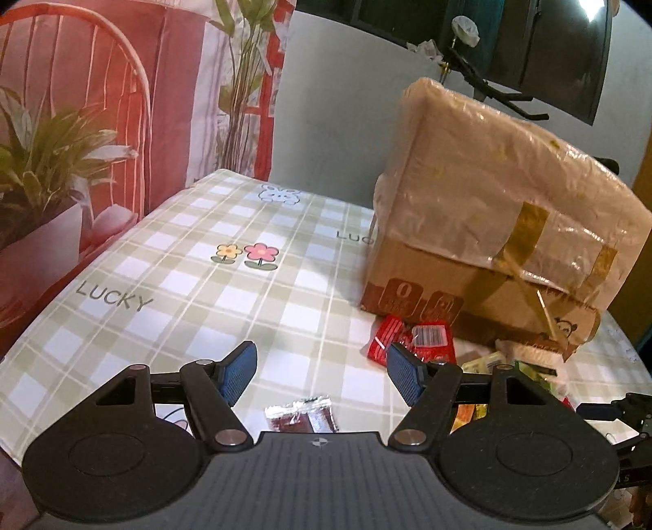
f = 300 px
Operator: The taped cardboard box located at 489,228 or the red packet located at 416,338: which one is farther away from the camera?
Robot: the red packet
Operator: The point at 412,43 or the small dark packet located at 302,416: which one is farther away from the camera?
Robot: the point at 412,43
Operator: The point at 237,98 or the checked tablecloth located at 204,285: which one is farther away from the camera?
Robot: the point at 237,98
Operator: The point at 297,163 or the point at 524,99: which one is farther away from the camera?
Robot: the point at 297,163
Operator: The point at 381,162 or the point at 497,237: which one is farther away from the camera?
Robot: the point at 381,162
